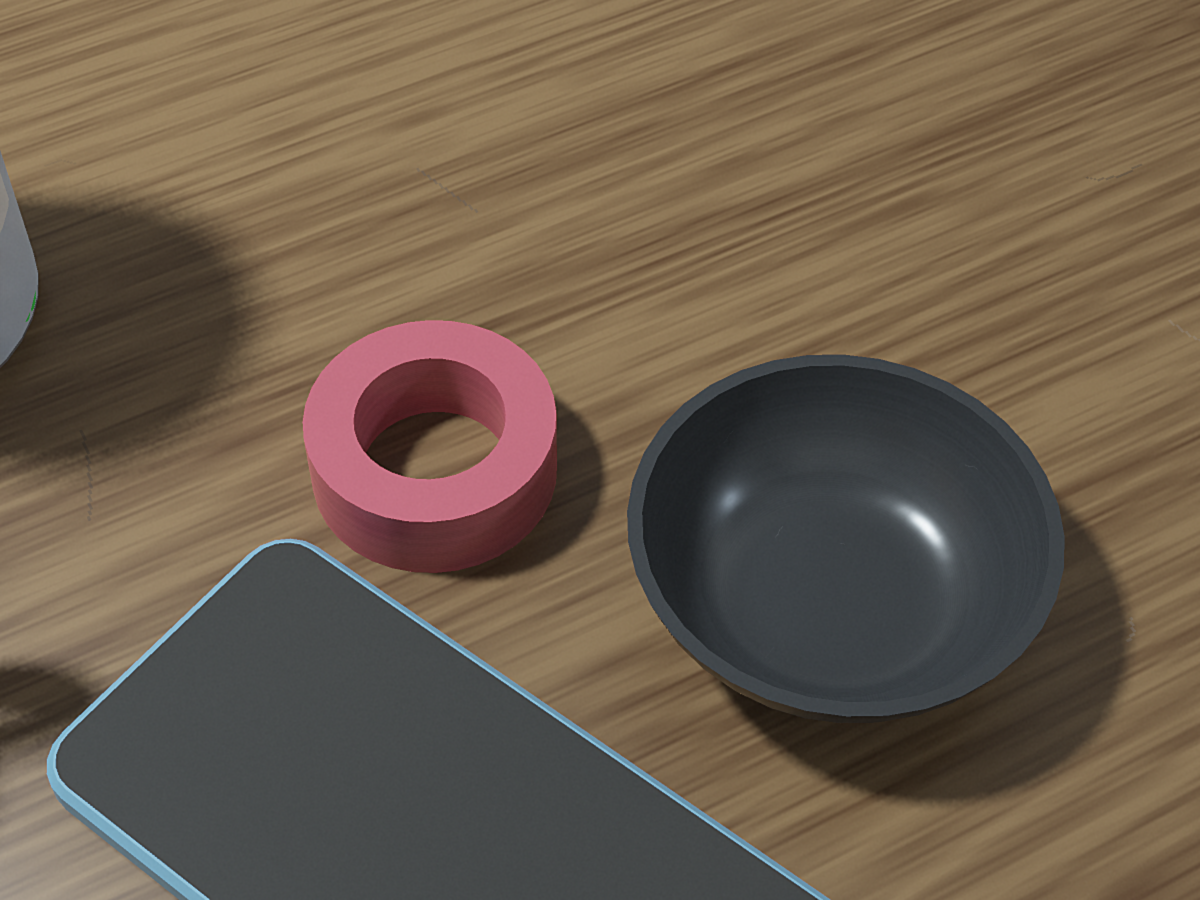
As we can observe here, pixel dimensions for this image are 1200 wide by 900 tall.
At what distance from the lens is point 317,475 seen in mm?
423

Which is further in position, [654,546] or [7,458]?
[7,458]

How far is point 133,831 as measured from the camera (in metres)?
0.386

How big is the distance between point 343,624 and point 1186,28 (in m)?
0.277

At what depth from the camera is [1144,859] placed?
393 mm

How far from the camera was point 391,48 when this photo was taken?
524 millimetres

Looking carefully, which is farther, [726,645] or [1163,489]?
[1163,489]

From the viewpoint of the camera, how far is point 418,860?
382 millimetres

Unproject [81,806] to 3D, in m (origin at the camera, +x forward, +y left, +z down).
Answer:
(0.389, 0.099, 0.068)

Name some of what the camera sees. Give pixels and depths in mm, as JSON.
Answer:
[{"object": "bowl", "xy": [845, 537], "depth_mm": 431}]

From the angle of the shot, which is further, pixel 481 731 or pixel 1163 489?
pixel 1163 489

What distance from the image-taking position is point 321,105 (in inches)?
20.16

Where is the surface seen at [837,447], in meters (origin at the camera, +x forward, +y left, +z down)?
(0.437, -0.051, -0.001)

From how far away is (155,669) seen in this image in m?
0.406

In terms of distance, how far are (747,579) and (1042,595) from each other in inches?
2.45

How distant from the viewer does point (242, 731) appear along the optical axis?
15.68 inches

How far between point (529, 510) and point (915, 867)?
10.8 cm

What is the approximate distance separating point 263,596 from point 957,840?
146mm
